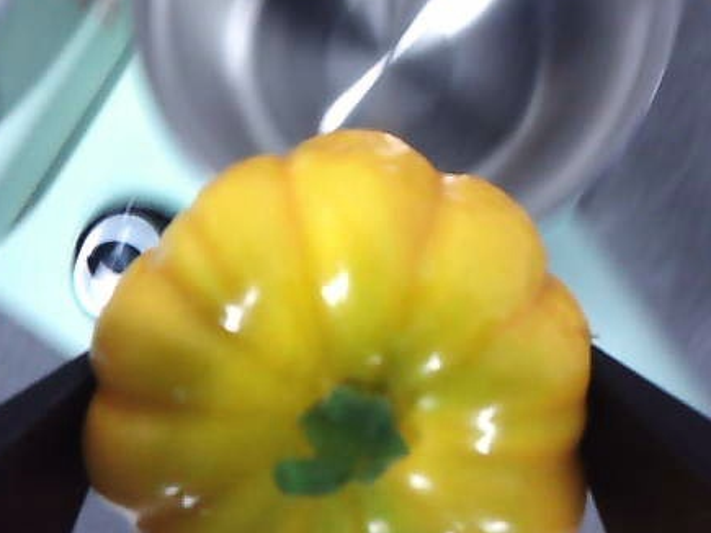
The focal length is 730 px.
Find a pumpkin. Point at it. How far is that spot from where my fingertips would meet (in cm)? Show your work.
Where the fingertips would meet: pixel (340, 369), depth ~ 12.3 cm
Pumpkin: pixel (339, 368), depth ~ 9.5 cm
Forward = object depth - fingertip depth = 9.5 - 12.3 = -2.8 cm
Right of the fingertips ~ 0.0 cm
Down from the fingertips ~ -0.7 cm
Distance = sqrt(forward**2 + right**2 + down**2) = sqrt((-2.8)**2 + 0.0**2 + (-0.7)**2) = 2.9 cm
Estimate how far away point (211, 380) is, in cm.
9.4
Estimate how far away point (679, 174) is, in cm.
34.5
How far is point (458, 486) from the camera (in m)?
0.094
